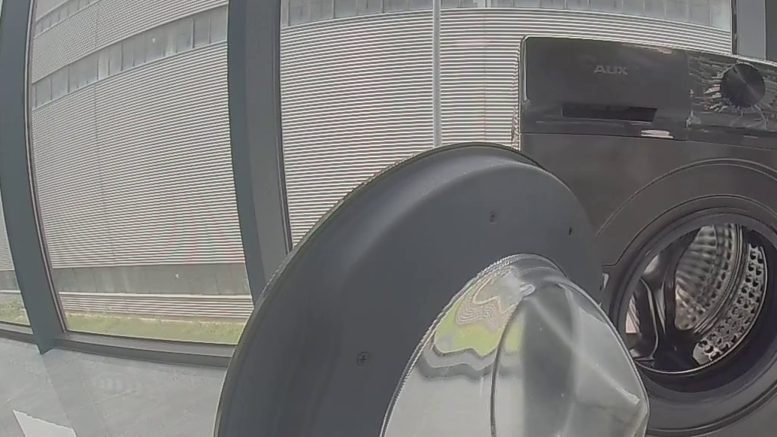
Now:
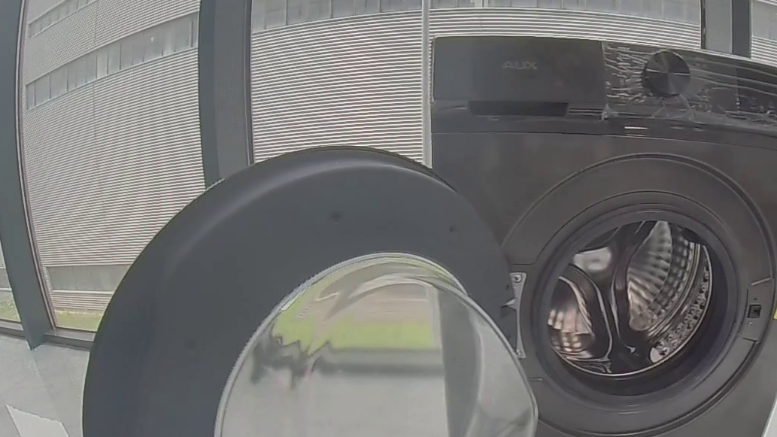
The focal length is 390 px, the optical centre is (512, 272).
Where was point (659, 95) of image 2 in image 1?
[737, 105]
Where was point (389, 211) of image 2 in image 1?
[529, 212]
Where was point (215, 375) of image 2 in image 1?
[379, 391]
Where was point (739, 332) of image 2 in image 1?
out of view
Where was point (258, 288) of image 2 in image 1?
[425, 292]
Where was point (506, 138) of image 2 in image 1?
[596, 141]
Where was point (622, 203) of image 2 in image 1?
[700, 206]
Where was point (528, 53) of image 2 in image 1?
[618, 58]
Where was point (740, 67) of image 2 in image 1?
out of view
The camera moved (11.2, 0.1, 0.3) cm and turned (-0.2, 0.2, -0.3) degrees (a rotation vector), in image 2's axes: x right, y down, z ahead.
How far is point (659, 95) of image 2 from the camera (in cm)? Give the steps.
In image 1: (737, 105)
Lens distortion: too large to triangulate
Estimated depth ~ 44.7 cm
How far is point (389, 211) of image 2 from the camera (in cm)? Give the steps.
In image 1: (529, 212)
Lens distortion: small
Corrected for the turn = (529, 212) rotated by (0.2, -0.2, 0.3) degrees = (528, 211)
Parallax in x = 528 - 389 = 139 px
Pixels from centre = 528 - 512 = 16 px
Depth = (focal length * move right - pixels from centre * move ahead) / parallax = (390 * 11.2 - 16 * 0.3) / 139 = (4368 - 4.8) / 139 = 4363.2 / 139 = 31.4 cm
